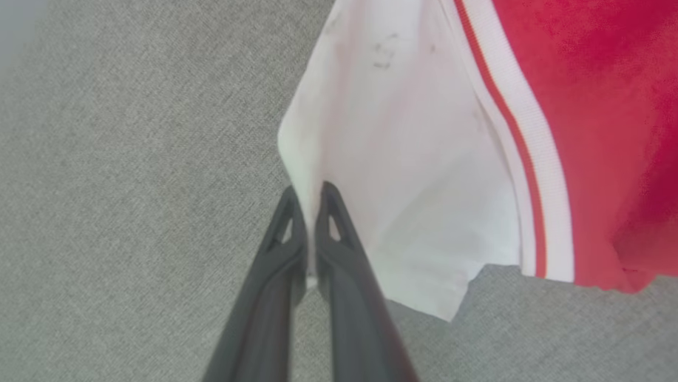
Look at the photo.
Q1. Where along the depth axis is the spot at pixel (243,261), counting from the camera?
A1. 7.2 inches

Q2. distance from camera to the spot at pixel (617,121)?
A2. 5.7 inches

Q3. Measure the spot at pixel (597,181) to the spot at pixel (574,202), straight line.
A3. 0.5 inches

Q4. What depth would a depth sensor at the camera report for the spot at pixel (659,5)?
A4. 5.4 inches

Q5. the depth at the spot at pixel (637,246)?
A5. 6.0 inches

